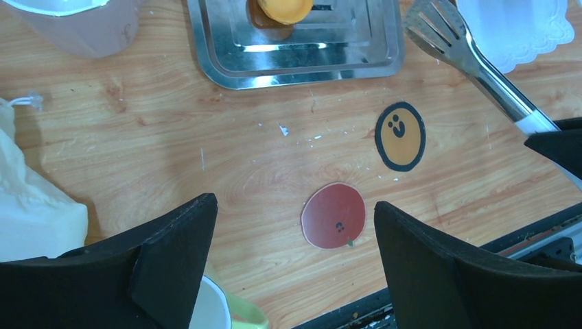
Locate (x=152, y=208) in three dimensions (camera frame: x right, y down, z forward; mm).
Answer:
(-140, 40, 286)

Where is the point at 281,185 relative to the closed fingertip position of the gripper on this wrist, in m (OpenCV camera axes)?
(-0.016, 0.001, 0.184)

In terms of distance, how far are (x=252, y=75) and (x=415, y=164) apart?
0.803 feet

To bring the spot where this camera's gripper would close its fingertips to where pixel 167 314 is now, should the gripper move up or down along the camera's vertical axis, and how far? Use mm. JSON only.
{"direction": "down", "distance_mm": 29}

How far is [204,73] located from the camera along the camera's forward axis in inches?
11.85

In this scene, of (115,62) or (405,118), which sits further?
(405,118)

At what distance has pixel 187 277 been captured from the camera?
0.111m

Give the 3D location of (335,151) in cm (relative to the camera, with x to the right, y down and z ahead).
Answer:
(4.7, -2.0, 35.8)

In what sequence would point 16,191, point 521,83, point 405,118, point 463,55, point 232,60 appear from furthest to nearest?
point 521,83
point 405,118
point 232,60
point 463,55
point 16,191

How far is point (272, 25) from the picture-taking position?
325mm

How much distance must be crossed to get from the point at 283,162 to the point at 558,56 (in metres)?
0.545

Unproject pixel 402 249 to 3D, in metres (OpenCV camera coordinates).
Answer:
(0.039, 0.030, 0.109)

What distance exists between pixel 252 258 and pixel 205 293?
0.411 feet

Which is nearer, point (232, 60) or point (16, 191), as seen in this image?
point (16, 191)

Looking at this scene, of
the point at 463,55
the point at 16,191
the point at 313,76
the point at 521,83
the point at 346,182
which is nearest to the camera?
the point at 16,191

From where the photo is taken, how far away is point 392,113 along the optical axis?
0.386 m

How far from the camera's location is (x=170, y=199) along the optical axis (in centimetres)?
29.2

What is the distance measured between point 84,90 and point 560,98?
2.335 feet

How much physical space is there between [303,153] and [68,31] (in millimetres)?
230

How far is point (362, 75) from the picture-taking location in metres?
0.360

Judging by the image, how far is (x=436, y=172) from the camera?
417mm

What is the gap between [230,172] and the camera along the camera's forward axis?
12.32 inches

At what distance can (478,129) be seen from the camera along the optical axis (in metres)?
0.447

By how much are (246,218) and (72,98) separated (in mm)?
195

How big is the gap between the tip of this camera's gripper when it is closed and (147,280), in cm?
8.0

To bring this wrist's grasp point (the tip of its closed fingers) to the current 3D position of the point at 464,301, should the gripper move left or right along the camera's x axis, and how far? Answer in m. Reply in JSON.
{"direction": "right", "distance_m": 0.040}

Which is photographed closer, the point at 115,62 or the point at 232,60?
the point at 115,62
